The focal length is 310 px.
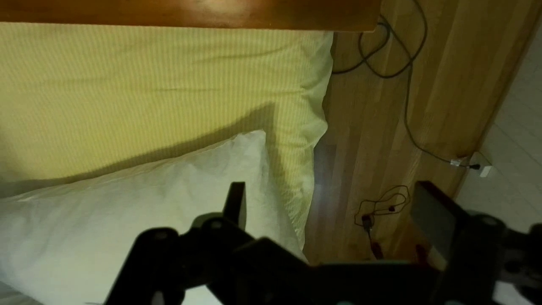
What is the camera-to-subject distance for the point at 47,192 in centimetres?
60.6

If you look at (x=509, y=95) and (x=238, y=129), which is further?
(x=509, y=95)

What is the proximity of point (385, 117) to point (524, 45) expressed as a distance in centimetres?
61.3

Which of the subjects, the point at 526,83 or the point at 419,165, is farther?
the point at 419,165

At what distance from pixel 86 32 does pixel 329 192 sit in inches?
59.78

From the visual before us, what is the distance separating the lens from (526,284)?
0.371ft

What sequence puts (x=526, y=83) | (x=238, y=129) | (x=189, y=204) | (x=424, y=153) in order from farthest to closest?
(x=424, y=153)
(x=526, y=83)
(x=238, y=129)
(x=189, y=204)

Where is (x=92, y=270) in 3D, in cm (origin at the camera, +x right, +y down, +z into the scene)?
(-32.1, 20.5, 55.3)

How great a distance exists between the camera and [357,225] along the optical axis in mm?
1980

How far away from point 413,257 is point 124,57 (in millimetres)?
2234

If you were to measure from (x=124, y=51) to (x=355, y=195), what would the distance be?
1567 mm

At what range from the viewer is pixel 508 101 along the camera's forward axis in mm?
1406

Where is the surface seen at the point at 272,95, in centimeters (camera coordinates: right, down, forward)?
(0.0, -10.4, 54.2)

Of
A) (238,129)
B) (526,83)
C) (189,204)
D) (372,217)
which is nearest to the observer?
(189,204)

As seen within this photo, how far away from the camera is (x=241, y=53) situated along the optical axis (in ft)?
1.640

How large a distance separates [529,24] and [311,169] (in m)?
1.205

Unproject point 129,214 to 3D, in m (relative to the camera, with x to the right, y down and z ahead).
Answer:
(-0.233, 0.097, 0.506)

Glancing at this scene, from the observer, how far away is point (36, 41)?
1.572 ft

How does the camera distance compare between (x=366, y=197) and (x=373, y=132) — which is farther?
(x=366, y=197)

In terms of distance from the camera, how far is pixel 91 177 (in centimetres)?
64.9

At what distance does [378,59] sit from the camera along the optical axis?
4.379 ft

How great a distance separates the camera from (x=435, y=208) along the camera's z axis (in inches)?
5.39

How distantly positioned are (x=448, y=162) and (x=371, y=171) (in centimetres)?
40.2
